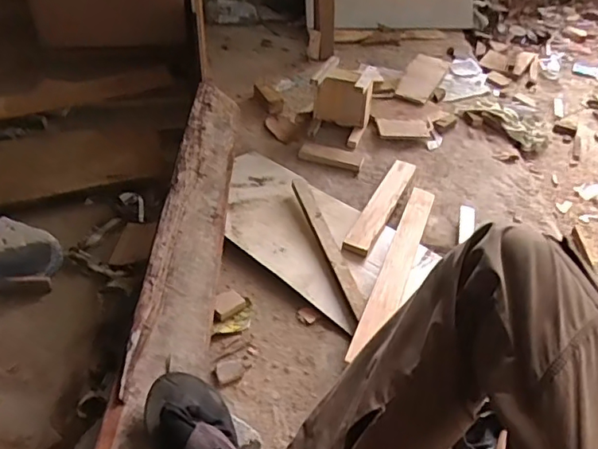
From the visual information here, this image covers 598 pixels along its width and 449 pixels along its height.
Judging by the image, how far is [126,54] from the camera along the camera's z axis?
132.6 centimetres

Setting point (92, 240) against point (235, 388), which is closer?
point (235, 388)

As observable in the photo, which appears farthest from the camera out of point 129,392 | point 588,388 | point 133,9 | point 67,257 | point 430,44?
point 430,44

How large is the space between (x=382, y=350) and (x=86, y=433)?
0.415 meters

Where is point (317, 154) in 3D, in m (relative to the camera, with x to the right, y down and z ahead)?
(0.045, -0.168, 1.292)

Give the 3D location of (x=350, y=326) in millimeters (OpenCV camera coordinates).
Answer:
(88, 175, 917)

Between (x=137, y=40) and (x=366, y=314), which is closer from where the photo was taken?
(x=366, y=314)

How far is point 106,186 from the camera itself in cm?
111.4

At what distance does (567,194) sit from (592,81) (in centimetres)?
73.6

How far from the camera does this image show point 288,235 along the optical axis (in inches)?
42.03

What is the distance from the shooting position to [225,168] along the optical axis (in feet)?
3.561

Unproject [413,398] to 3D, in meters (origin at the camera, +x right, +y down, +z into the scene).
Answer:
(0.115, 0.174, 0.537)

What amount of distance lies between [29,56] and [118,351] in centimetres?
102.9

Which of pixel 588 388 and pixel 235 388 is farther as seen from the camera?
pixel 235 388

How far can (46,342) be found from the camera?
0.879 metres

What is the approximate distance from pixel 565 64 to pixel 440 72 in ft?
1.981

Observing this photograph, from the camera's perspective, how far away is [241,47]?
5.614 feet

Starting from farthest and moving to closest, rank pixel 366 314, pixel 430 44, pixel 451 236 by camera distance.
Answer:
pixel 430 44, pixel 451 236, pixel 366 314

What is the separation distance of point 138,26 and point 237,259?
2.795 feet

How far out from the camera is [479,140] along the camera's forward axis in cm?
141.3

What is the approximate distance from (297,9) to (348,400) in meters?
1.765

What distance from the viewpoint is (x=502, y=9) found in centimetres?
208.8

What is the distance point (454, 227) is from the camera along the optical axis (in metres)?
1.142
